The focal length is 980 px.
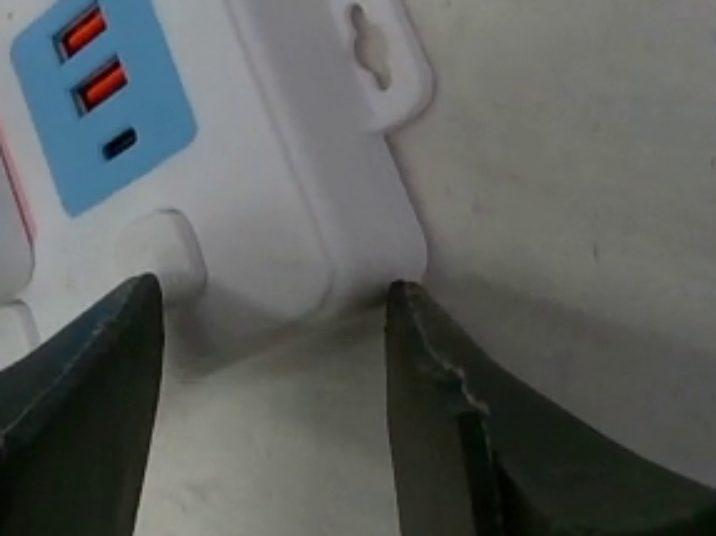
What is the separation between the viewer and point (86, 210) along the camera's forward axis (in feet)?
0.521

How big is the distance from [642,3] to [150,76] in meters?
0.074

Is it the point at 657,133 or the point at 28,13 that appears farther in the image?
the point at 28,13

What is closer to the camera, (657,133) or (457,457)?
(457,457)

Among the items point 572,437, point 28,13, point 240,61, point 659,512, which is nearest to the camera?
point 659,512

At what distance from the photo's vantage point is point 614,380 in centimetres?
14.9

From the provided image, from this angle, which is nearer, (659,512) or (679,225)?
(659,512)

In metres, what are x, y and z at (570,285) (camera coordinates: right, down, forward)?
(0.032, 0.002, 0.151)

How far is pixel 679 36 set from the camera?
138 mm

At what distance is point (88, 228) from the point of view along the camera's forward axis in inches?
6.26

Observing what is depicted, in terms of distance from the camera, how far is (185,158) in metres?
0.147

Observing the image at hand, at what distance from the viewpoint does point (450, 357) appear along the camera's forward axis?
112mm

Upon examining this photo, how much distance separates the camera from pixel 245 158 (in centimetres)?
14.1

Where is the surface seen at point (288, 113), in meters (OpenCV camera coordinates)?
(-0.010, -0.022, 0.140)

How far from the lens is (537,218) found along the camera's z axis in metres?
0.152

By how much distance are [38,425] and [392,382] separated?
0.197 feet

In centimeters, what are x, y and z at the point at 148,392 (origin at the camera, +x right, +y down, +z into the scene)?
(-3.0, 1.8, 14.1)

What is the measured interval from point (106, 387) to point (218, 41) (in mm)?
56

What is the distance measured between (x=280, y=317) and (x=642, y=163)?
57 millimetres

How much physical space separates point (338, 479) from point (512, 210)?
0.196 feet

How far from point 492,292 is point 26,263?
79mm

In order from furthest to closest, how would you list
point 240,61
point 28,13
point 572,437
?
point 28,13
point 240,61
point 572,437

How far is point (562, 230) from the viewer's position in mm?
150
